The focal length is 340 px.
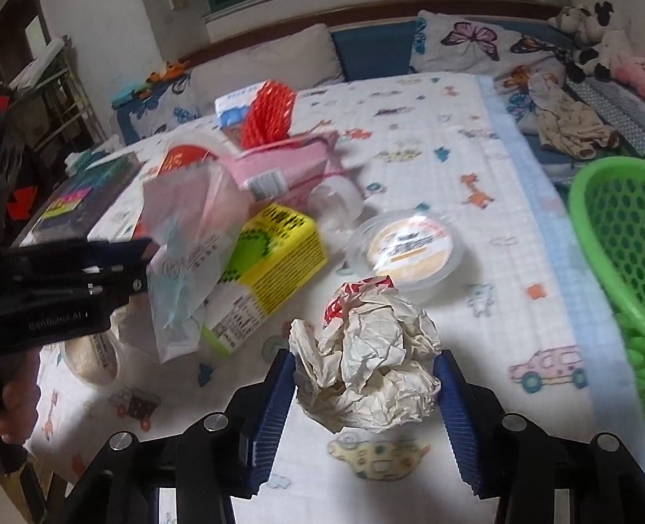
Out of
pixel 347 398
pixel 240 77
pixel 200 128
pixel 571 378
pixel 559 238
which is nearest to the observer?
pixel 347 398

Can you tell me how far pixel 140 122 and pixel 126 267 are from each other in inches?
63.05

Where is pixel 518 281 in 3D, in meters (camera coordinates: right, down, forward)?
(0.127, 0.012, 0.192)

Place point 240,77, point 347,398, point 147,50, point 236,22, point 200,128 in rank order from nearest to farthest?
1. point 347,398
2. point 200,128
3. point 240,77
4. point 147,50
5. point 236,22

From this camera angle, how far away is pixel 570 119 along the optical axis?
2.509 feet

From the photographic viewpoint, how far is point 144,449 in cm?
6.9

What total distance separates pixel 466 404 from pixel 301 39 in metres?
1.322

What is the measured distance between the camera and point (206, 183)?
0.184 meters

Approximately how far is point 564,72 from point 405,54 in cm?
62.3

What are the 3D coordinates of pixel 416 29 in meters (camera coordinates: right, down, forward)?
(0.319, -0.874, 0.996)

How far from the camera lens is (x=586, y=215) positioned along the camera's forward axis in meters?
0.191

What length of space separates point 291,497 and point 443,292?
153 millimetres

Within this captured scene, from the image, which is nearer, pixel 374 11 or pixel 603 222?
pixel 603 222

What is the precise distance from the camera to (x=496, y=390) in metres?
0.150

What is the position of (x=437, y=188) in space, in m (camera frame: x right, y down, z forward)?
(0.101, -0.067, 0.282)

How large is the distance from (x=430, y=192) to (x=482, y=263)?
0.307 feet

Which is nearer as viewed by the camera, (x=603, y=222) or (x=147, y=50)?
(x=603, y=222)

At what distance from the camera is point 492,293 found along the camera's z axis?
19.2 centimetres

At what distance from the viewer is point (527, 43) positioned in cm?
85.7

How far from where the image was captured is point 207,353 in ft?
0.719

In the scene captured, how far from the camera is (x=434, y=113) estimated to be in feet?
1.309

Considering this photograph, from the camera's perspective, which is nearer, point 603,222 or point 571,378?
point 571,378

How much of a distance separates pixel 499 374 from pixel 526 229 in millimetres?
123
